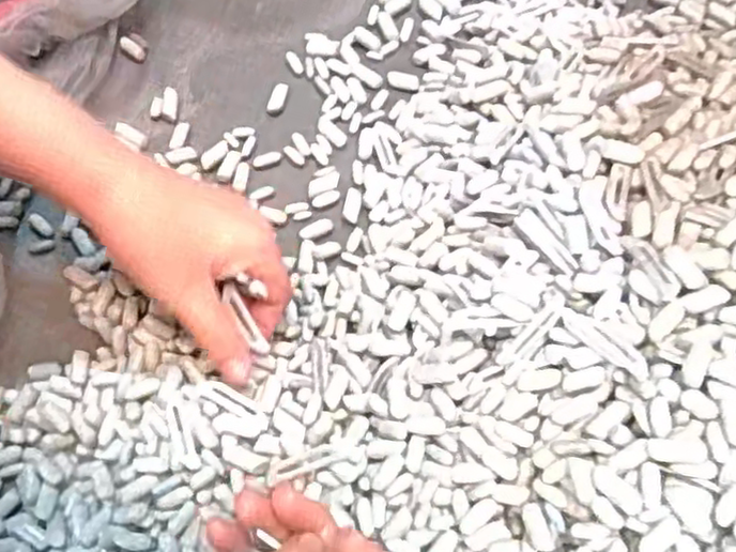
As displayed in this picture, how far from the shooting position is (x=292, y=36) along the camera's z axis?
47.8cm

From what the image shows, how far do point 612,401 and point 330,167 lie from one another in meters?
0.215

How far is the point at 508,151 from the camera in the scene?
0.407 metres

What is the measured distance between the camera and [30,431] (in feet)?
1.282

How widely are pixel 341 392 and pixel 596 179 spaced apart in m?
0.161

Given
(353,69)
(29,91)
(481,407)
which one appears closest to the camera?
(29,91)

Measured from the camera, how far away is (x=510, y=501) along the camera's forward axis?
0.329 metres

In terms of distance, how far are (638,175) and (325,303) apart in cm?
17.3

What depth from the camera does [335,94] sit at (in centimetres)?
46.5

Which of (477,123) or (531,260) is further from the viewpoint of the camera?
(477,123)

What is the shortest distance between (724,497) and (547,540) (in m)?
0.069

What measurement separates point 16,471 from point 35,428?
2.5cm

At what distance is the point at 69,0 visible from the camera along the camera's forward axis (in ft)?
1.427

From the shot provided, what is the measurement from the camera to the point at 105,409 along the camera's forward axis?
0.386 metres

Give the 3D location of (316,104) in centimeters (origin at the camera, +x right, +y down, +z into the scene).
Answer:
(-3.2, -10.6, 46.4)

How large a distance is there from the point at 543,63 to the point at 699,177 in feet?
0.383

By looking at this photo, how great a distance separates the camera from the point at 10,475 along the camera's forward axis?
1.270 feet

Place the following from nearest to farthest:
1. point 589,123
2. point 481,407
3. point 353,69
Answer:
point 481,407 → point 589,123 → point 353,69

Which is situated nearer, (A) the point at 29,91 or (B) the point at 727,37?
(A) the point at 29,91

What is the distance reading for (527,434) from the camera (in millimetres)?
331

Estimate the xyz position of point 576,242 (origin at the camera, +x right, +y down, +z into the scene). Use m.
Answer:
(0.096, -0.016, 0.355)

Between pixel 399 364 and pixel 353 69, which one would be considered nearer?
pixel 399 364

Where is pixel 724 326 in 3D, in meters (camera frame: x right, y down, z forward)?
(0.148, 0.021, 0.322)
